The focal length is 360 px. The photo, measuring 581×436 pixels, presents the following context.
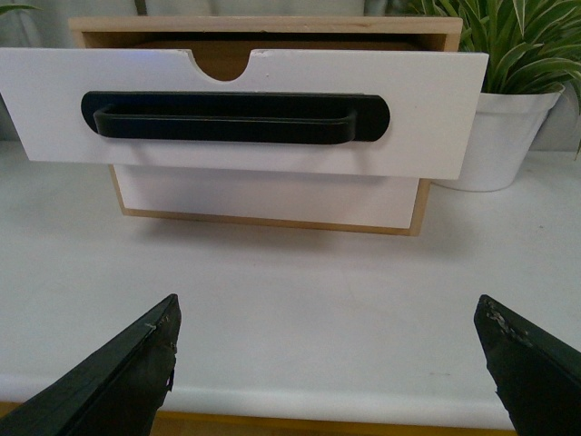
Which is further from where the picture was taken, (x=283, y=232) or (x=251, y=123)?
(x=283, y=232)

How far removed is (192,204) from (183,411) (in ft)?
0.78

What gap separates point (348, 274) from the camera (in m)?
0.35

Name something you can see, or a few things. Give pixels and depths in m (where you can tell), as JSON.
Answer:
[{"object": "black bar handle", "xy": [234, 119], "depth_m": 0.222}, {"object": "notch", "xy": [220, 64]}]

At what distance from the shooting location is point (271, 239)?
0.40m

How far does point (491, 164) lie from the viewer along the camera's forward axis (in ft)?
1.55

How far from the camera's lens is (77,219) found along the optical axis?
17.12 inches

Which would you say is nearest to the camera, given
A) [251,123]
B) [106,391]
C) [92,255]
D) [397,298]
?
[106,391]

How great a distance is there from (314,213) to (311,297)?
0.396ft

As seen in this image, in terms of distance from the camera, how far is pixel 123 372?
7.1cm

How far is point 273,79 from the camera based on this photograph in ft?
0.75

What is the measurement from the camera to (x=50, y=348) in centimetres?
27.0

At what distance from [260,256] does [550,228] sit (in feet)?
1.13

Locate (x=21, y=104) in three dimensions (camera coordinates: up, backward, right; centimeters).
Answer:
(8.5, -25.8, -19.4)

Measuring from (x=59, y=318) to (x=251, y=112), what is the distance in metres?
0.23

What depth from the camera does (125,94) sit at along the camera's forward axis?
0.24m

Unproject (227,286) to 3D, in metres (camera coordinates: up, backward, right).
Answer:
(-0.059, -0.330, -0.058)
